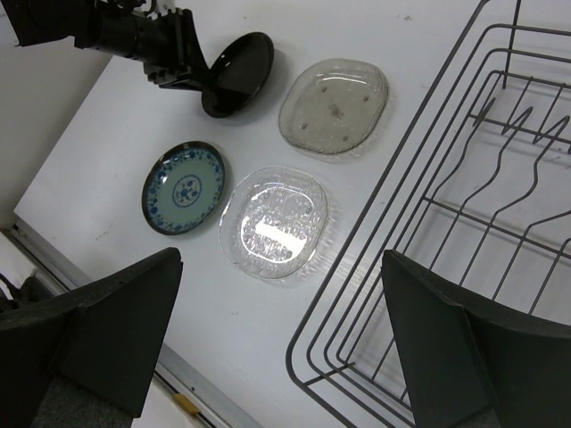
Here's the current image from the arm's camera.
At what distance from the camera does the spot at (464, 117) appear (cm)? Around 40.9 cm.
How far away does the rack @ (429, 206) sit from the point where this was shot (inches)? Around 15.4 in.
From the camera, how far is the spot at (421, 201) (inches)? Around 15.6 in.
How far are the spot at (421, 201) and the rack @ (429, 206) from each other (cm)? Around 1.0 cm.
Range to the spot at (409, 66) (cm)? Around 45.9 cm.
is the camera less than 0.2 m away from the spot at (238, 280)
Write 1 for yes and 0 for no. 0
